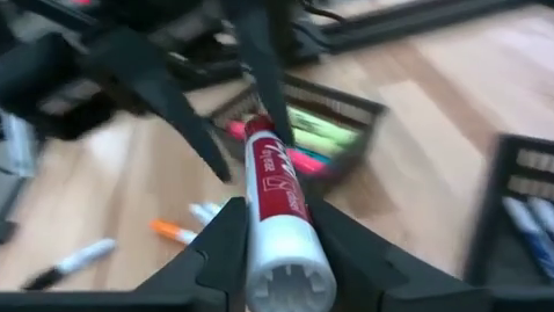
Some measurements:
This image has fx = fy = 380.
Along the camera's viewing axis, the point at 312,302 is 7.7 centimetres out.
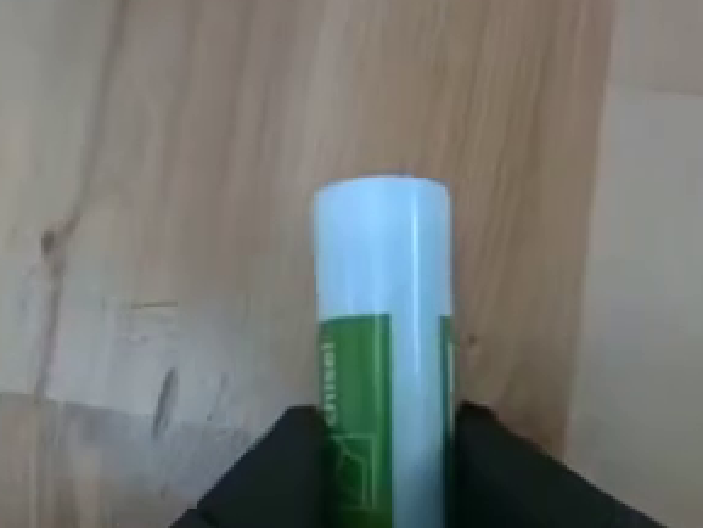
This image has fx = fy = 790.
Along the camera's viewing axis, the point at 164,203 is 10.9 centimetres out.
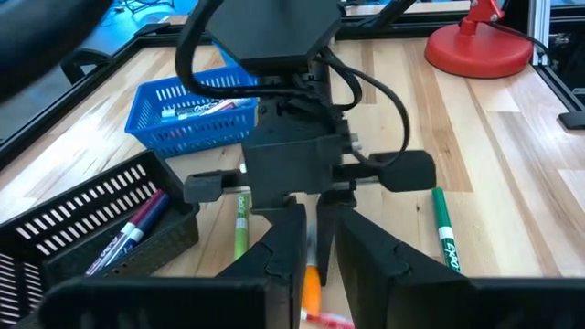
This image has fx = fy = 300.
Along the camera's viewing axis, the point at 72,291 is 3.5 centimetres out.
